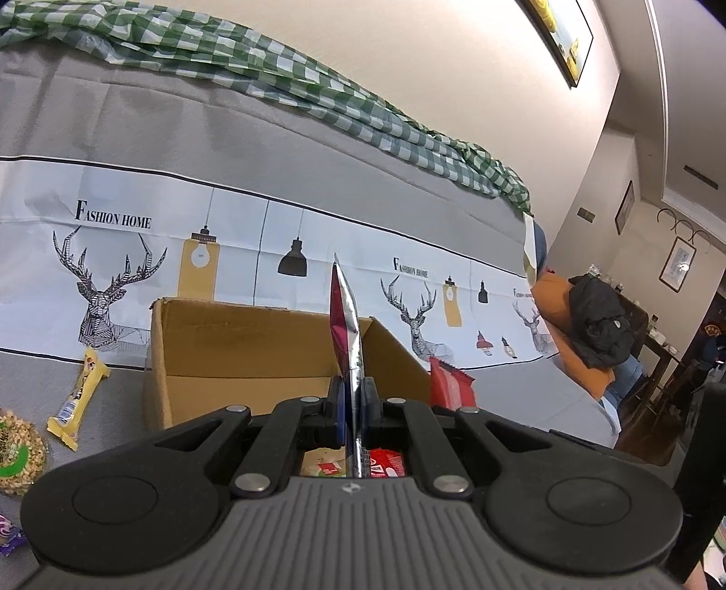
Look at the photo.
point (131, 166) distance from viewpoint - 15.1 in
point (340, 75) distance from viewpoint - 26.0 in
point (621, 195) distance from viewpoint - 97.8 in
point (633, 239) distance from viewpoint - 109.1 in
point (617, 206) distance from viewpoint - 100.6 in
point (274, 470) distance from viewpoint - 2.5 in
